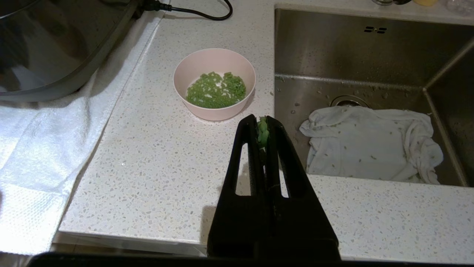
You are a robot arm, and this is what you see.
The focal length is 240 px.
the bowl aperture needed: 115mm
more distant of the white cloth at (372, 144) / the bowl: the white cloth
